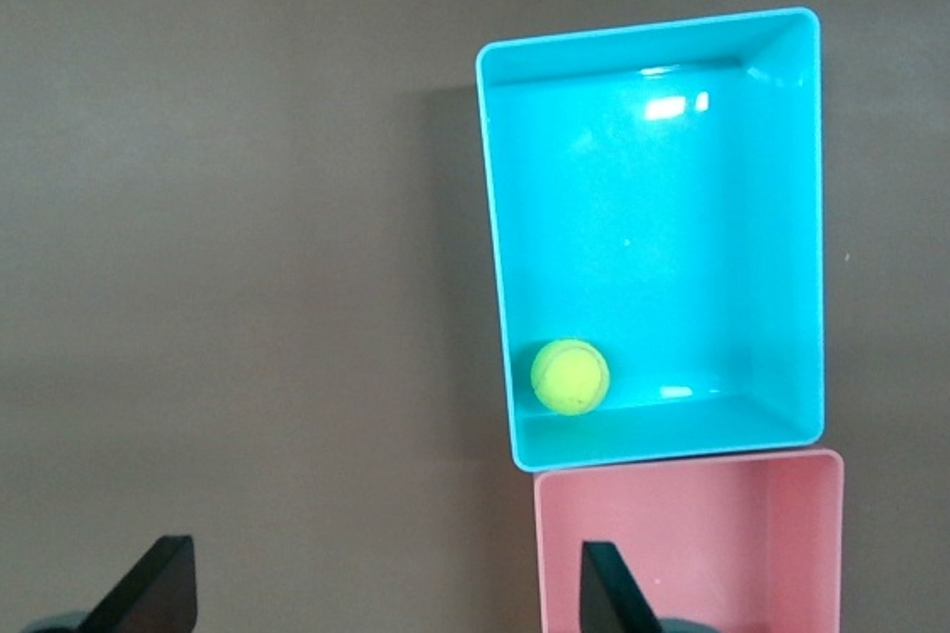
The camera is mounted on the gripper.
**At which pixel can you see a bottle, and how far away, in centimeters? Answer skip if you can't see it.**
skip

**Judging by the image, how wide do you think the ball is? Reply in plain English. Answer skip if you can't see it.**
The width of the ball is 6.5 cm.

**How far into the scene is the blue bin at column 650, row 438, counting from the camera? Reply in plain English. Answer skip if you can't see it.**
The blue bin at column 650, row 438 is at a depth of 53.5 cm.

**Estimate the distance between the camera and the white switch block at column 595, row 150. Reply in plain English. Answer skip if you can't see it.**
skip

